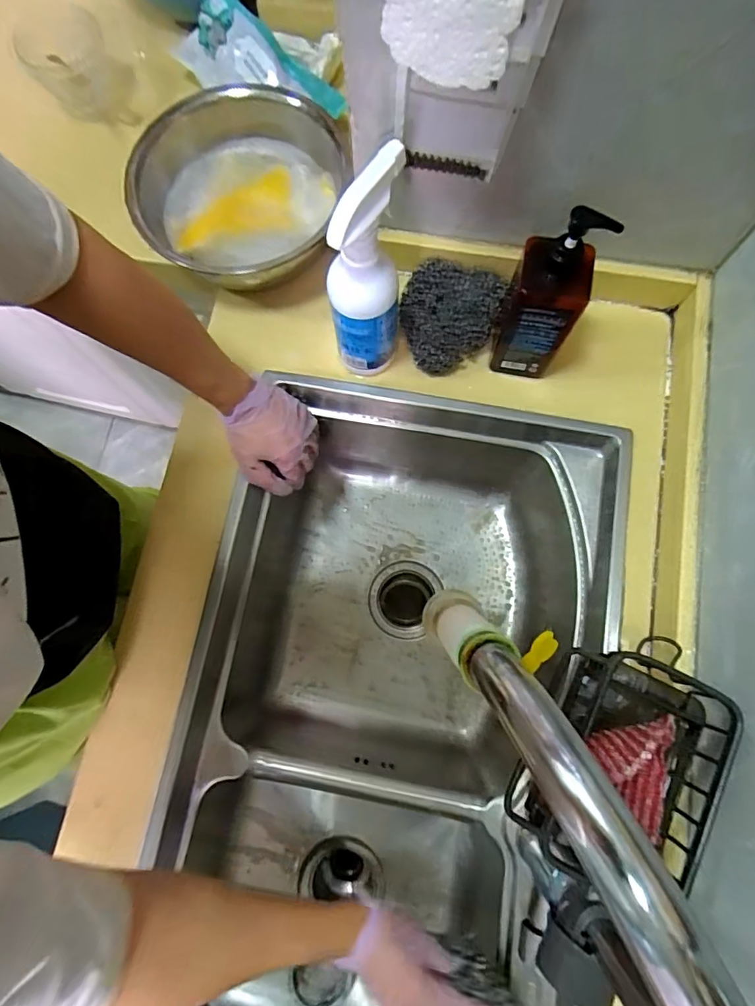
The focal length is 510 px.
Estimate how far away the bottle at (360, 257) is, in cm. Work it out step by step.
Edge pixels: (380, 147), (370, 375)
True size ≈ 21.9 cm
Size in pixels = √((380 − 370)² + (375 − 147)²) = 228 px
Distance from the camera = focal length × true size / size in pixels = 510 × 21.9 / 228 = 49.0 cm
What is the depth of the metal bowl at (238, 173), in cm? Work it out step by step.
Edge pixels: (124, 174), (353, 174)
True size ≈ 26.5 cm
Size in pixels = 353 − 124 = 229 px
Distance from the camera = focal length × true size / size in pixels = 510 × 26.5 / 229 = 59.0 cm
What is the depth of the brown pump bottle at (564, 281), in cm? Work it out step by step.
Edge pixels: (588, 206), (506, 374)
True size ≈ 18.3 cm
Size in pixels = √((588 − 506)² + (374 − 206)²) = 187 px
Distance from the camera = focal length × true size / size in pixels = 510 × 18.3 / 187 = 49.9 cm
